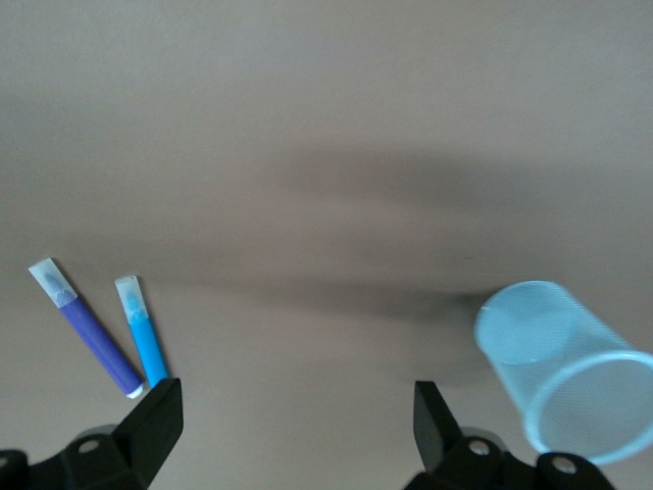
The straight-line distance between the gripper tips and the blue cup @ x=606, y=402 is 24 cm.
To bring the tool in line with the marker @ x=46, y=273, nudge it left.
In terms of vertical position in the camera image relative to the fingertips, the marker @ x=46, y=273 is further up.
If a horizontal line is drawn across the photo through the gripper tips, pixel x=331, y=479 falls below it.
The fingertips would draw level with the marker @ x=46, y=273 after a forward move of 13 cm.
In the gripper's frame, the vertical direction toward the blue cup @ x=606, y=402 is down.
